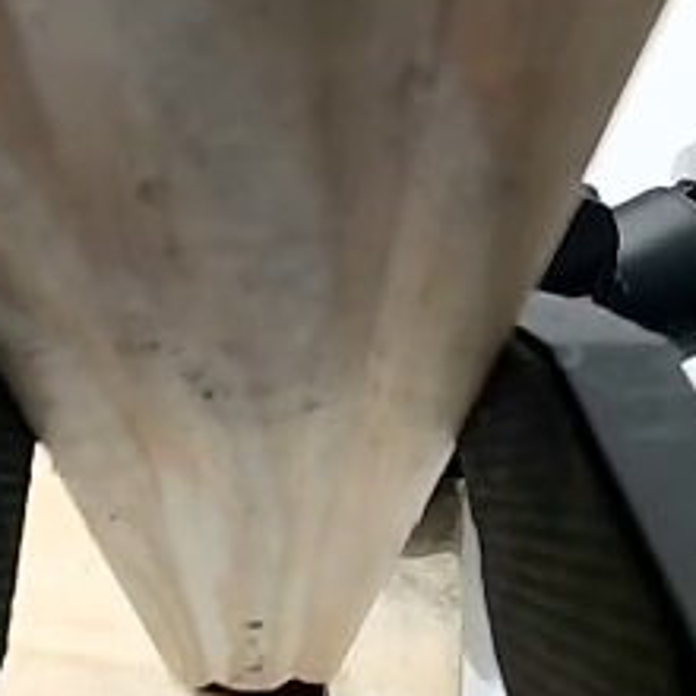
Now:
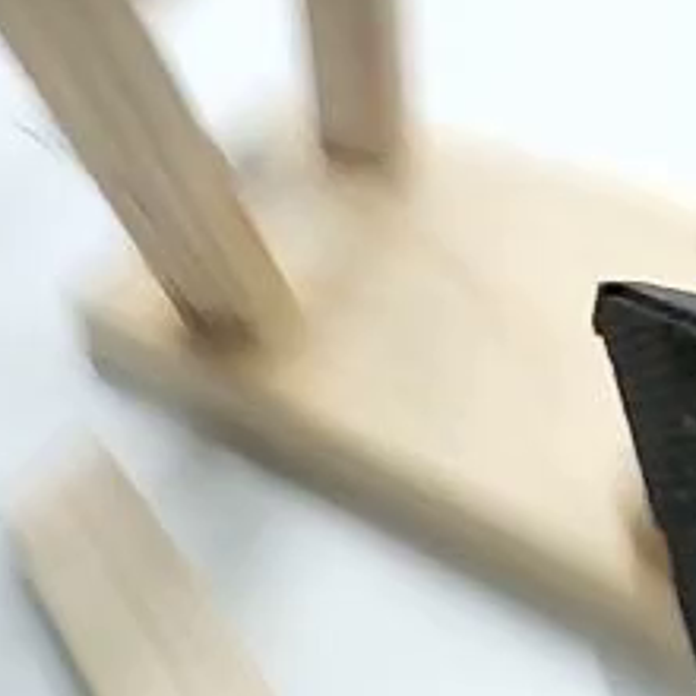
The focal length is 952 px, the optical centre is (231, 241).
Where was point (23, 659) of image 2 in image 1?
out of view
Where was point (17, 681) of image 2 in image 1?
out of view
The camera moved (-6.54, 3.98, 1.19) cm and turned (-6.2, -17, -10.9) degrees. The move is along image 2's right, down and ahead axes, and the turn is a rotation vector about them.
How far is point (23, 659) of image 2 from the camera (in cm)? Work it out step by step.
In image 1: out of view, so can't triangulate
Depth: about 21.9 cm
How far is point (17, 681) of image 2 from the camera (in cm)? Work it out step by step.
In image 1: out of view, so can't triangulate
Depth: about 21.6 cm
